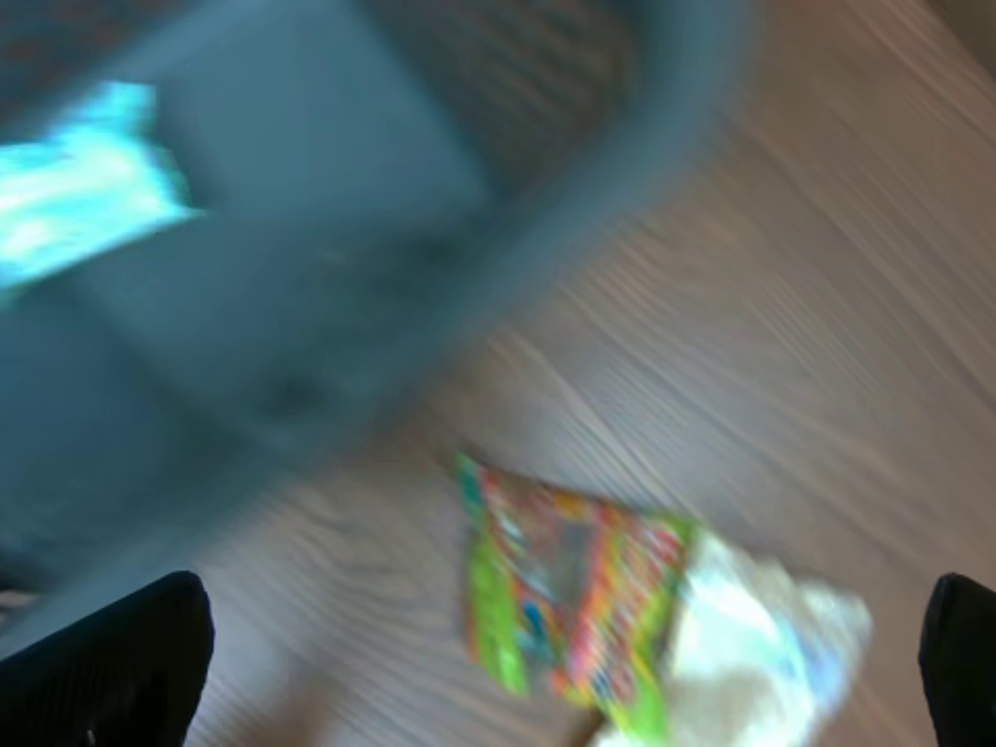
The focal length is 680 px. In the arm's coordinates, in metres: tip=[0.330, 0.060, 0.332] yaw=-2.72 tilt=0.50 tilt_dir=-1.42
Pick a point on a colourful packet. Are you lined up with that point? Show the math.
Colourful packet: at (579, 561)
Going straight down, the gripper lands at: (477, 443)
Gap right in the image ≈ 0.060 m
Gap up in the image ≈ -0.066 m
Image right, in the arm's axes = (cos(yaw), sin(yaw)) = (cos(-2.72), sin(-2.72)) = (-0.912, -0.409)
Image up, in the arm's axes = (-sin(yaw), cos(yaw)) = (0.409, -0.912)
Move = gap right × image right + gap up × image up = 0.060 × (-0.912, -0.409) + (-0.066) × (0.409, -0.912) = (-0.082, 0.036) m
Goal = tip + move = (0.330, 0.060) + (-0.082, 0.036) = (0.248, 0.096) m
Length of the move = √((-0.082)² + 0.036²) = 0.090 m
Lined up (within 0.02 m)? 0.090 ≥ 0.02, so no
